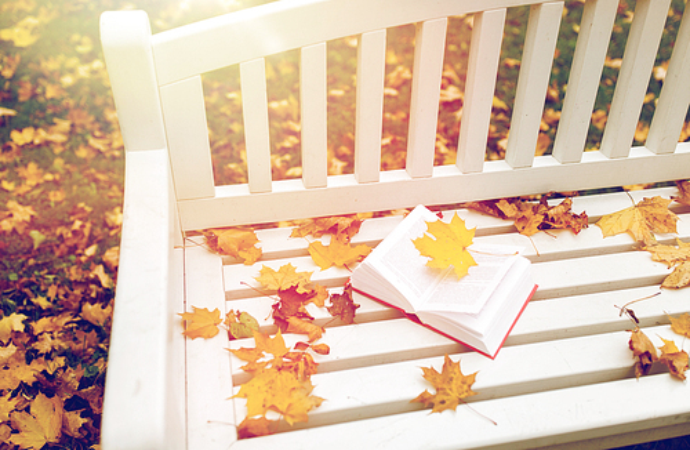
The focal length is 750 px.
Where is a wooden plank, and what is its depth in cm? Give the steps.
Pixel: (479, 89)
Edge pixels: (468, 171), (490, 11)
Apparent size = √((490 − 468)² + (171 − 11)²) = 162 px
Real size ≈ 25.4 cm
Depth = focal length × real size / apparent size = 750 × 25.4 / 162 = 117.6 cm
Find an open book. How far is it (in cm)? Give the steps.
Pixel: (447, 293)
Edge pixels: (362, 261), (522, 309)
Apparent size = √((522 − 362)² + (309 − 261)²) = 167 px
Real size ≈ 24.0 cm
Depth = focal length × real size / apparent size = 750 × 24.0 / 167 = 107.8 cm
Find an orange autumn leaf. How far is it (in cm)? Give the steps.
Pixel: (279, 395)
Edge pixels: (240, 388), (320, 402)
Apparent size = √((320 − 240)² + (402 − 388)²) = 81 px
Real size ≈ 10.4 cm
Depth = focal length × real size / apparent size = 750 × 10.4 / 81 = 96.3 cm
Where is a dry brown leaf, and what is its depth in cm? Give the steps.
Pixel: (641, 221)
Edge pixels: (599, 227), (676, 216)
Apparent size = √((676 − 599)² + (227 − 216)²) = 78 px
Real size ≈ 12.9 cm
Depth = focal length × real size / apparent size = 750 × 12.9 / 78 = 124.0 cm
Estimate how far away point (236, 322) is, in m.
1.052
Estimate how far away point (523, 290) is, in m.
1.098
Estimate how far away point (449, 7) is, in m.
1.098
